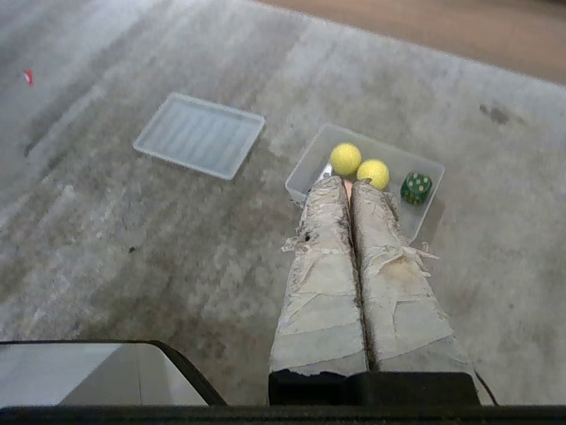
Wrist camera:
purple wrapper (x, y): no purple wrapper visible
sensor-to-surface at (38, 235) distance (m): 0.85
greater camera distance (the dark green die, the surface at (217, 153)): surface at (217, 153)
